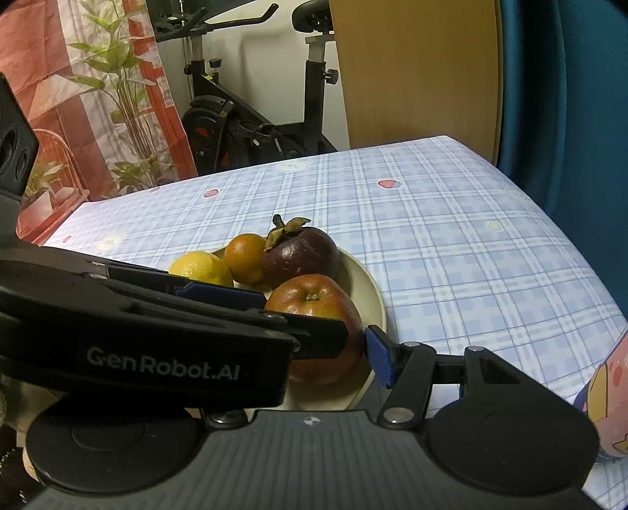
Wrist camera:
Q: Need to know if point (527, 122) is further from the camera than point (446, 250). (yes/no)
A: yes
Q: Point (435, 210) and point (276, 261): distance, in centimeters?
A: approximately 20.1 cm
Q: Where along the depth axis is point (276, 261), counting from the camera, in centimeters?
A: approximately 20.6 cm
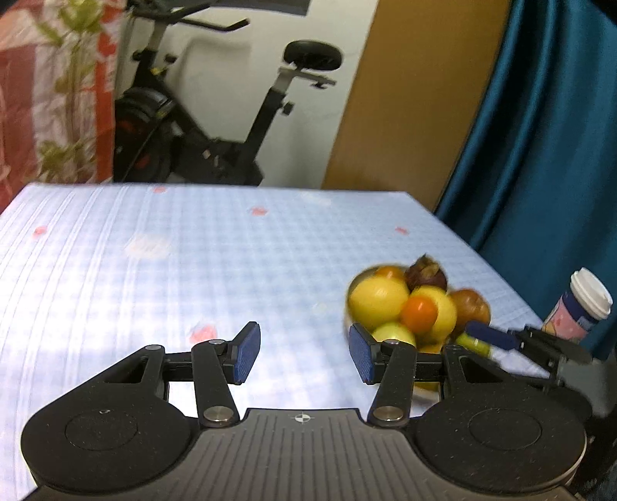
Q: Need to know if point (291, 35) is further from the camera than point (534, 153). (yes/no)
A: yes
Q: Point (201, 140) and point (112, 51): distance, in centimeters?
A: approximately 55.7 cm
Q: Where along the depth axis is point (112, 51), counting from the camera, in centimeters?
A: approximately 65.1 cm
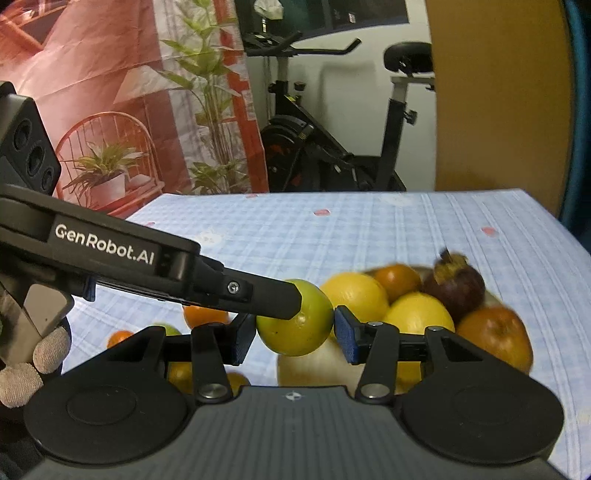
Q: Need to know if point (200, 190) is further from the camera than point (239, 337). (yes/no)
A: yes
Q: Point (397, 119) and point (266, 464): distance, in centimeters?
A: approximately 100.9 cm
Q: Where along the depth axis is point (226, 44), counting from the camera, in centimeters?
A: approximately 93.4 cm
